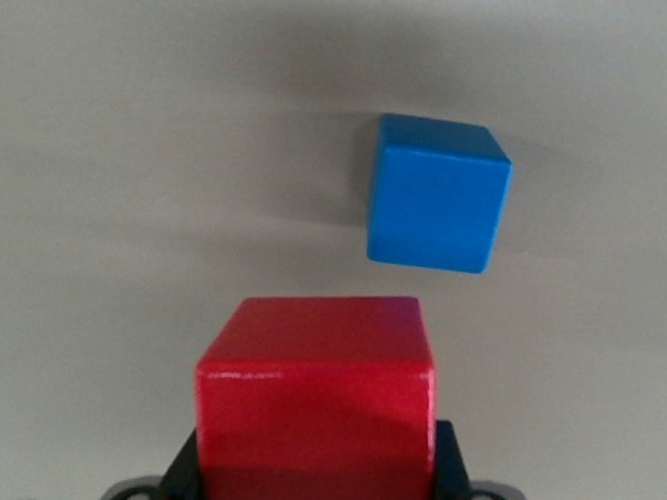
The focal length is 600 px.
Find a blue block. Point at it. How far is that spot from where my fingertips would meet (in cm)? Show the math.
Where the fingertips would meet: pixel (329, 450), depth ≈ 16.4 cm
Blue block: pixel (436, 192), depth ≈ 22.5 cm
Ahead = object depth - fingertip depth = 22.5 - 16.4 = 6.1 cm
Right of the fingertips ≈ 3.6 cm
Down from the fingertips ≈ -7.5 cm
Total distance = sqrt(ahead^2 + right^2 + down^2) = sqrt(6.1^2 + 3.6^2 + (-7.5)^2) = 10.3 cm
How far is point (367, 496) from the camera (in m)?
0.124
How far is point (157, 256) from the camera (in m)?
0.289
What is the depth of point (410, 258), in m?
0.237
